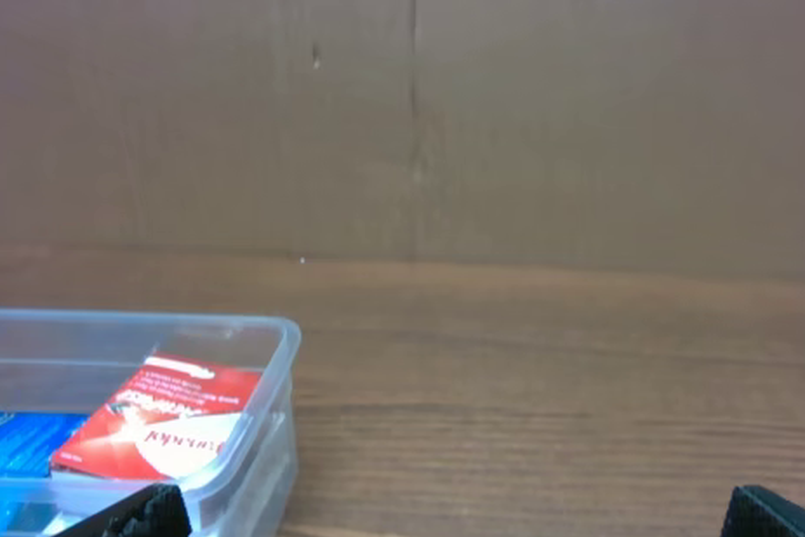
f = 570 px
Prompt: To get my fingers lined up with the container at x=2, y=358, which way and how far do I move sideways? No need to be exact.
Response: left: 28 cm

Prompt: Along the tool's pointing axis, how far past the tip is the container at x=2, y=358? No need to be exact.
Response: approx. 23 cm

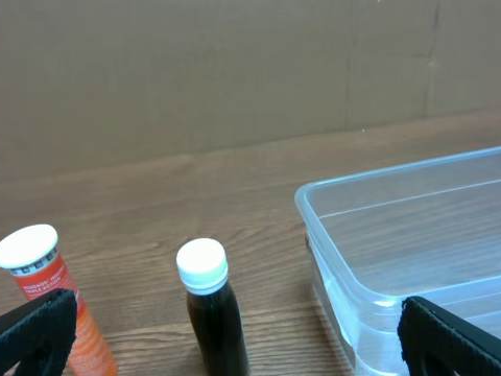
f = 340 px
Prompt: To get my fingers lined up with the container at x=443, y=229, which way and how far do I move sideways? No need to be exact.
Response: right: 20 cm

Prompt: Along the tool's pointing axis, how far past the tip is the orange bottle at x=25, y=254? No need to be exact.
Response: approx. 8 cm

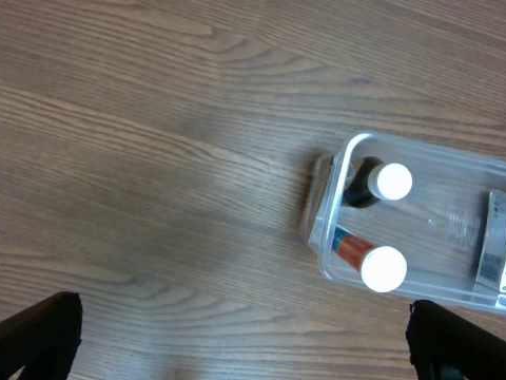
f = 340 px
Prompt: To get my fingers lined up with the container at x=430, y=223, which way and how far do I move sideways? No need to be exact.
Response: right: 22 cm

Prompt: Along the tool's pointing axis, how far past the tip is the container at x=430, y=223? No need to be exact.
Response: approx. 27 cm

